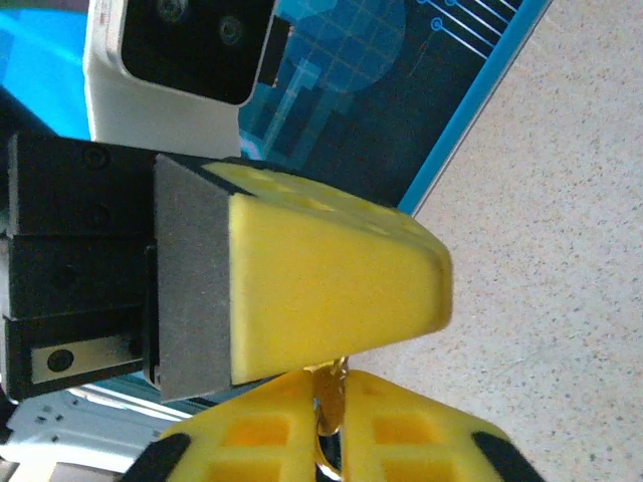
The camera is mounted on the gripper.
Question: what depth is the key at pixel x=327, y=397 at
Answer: 3.3 in or so.

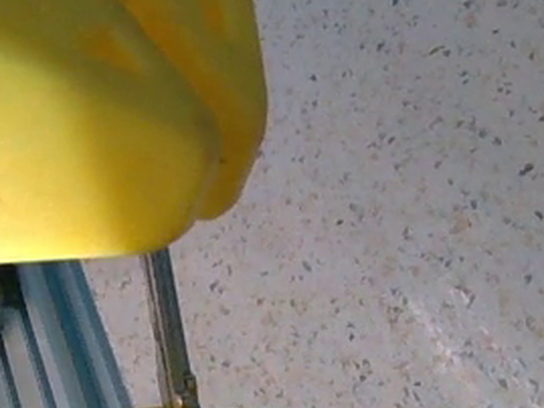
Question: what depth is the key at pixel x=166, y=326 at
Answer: 3.7 in or so.

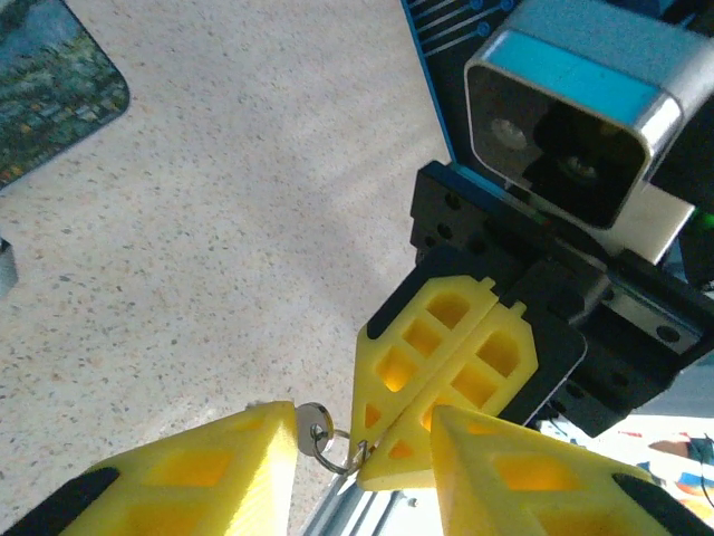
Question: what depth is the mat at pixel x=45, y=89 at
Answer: 6.7 in or so.

